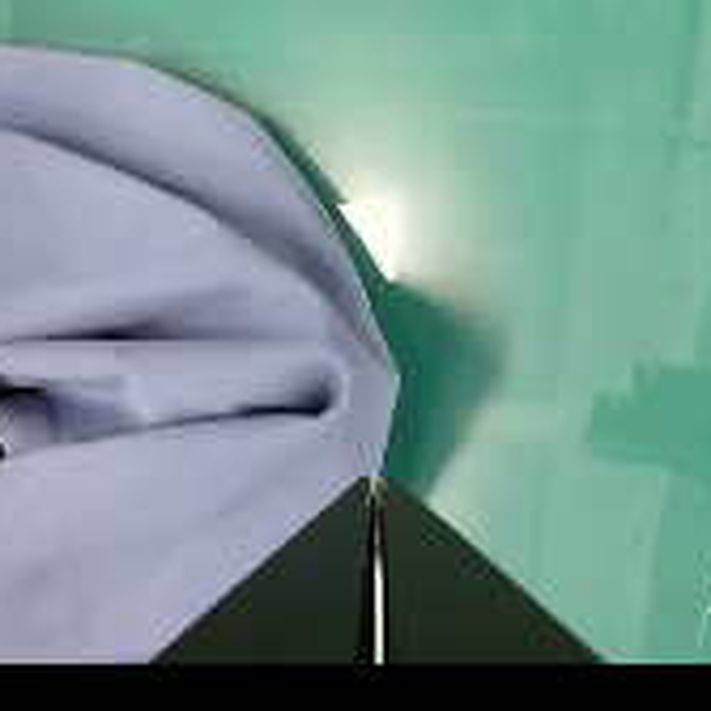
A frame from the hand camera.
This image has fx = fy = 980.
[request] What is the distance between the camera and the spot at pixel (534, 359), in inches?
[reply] That's 13.7in.
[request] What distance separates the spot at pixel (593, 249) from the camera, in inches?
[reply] The spot at pixel (593, 249) sits about 13.3in away.
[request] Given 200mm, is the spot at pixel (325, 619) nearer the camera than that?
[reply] yes
